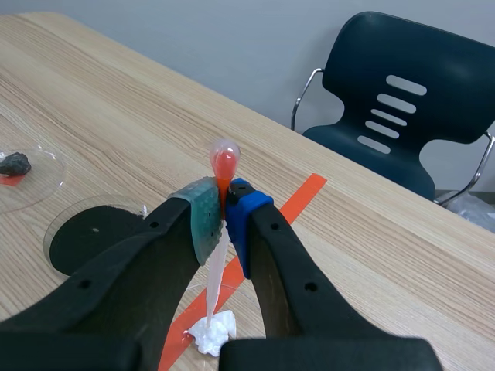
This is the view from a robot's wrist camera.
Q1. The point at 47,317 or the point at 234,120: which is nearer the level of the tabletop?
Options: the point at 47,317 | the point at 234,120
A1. the point at 234,120

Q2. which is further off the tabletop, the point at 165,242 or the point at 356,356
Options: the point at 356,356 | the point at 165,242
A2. the point at 356,356

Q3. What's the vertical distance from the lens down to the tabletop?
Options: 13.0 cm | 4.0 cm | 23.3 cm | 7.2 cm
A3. 23.3 cm

